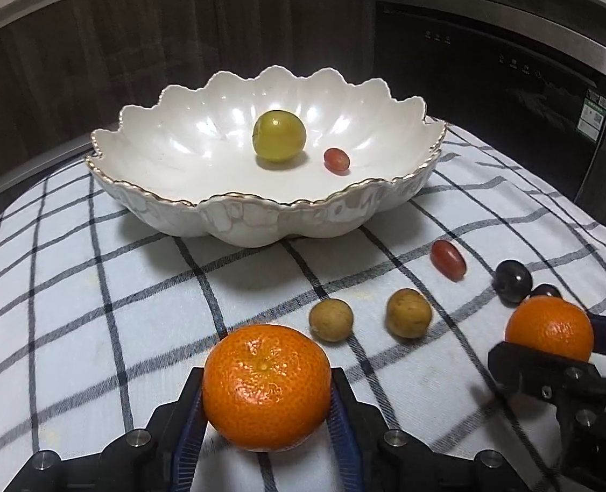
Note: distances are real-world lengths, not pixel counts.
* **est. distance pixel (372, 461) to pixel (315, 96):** 35.4 cm
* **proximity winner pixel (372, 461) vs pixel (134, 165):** pixel (372, 461)
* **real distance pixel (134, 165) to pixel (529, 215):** 34.9 cm
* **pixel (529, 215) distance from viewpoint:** 25.3 cm
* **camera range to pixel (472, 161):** 30.1 cm
